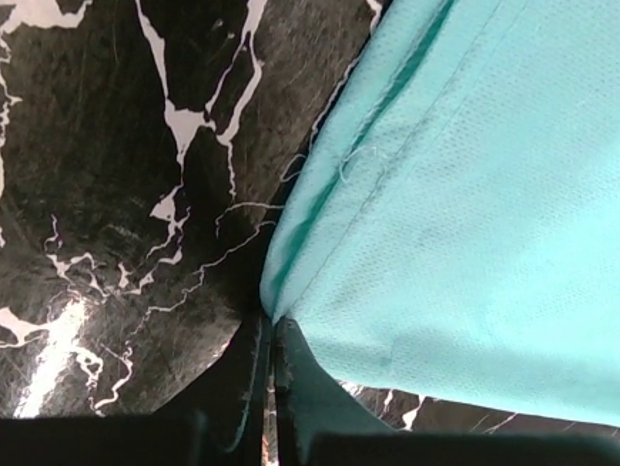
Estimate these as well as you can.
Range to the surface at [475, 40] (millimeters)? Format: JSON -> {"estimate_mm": 125}
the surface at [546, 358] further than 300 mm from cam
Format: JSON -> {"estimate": false}
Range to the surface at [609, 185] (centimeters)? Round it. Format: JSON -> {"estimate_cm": 16}
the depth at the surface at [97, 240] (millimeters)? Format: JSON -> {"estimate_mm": 123}
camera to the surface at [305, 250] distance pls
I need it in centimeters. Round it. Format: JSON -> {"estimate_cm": 14}
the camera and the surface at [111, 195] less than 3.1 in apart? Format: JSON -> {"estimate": false}
